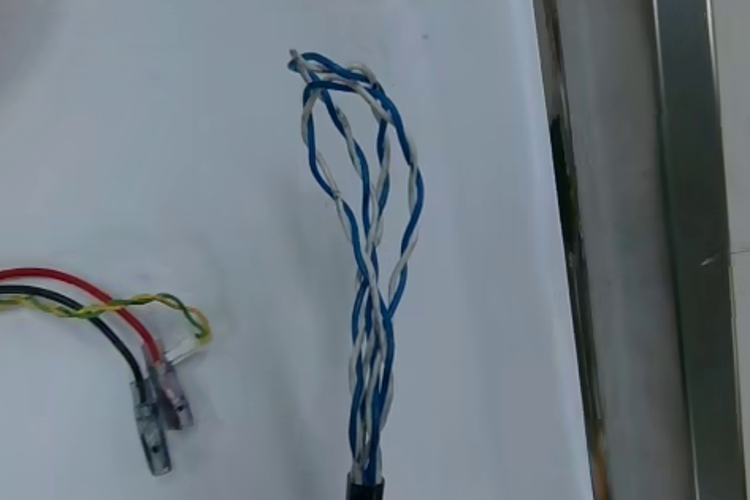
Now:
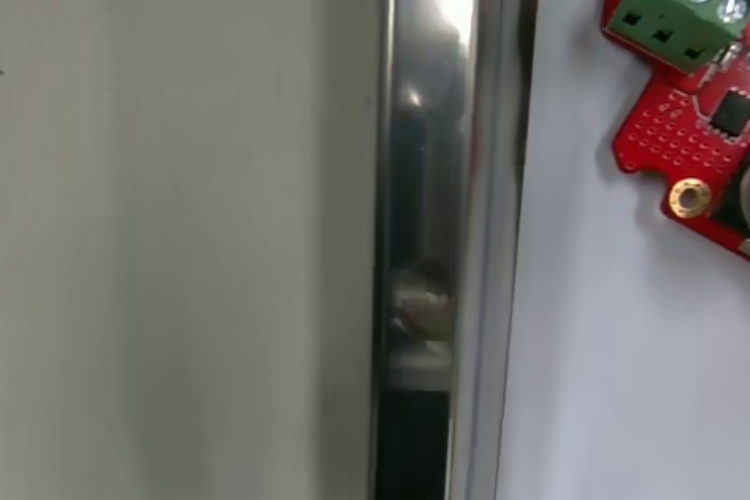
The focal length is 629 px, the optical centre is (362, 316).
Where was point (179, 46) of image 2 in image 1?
out of view
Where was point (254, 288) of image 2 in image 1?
out of view
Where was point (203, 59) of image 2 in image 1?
out of view
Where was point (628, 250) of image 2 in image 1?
out of view
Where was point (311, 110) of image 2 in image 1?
out of view
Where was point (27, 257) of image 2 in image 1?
out of view
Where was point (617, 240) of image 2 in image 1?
out of view
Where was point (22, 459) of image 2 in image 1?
out of view
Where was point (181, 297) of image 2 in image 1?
out of view
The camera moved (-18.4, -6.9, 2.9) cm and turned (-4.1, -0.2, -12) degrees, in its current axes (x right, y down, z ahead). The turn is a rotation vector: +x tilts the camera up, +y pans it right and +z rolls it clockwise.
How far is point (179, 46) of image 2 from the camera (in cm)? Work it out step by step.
In image 1: out of view, so can't triangulate
Depth ≈ 10.1 cm
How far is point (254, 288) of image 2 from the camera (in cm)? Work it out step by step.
In image 1: out of view, so can't triangulate
Depth ≈ 11.1 cm
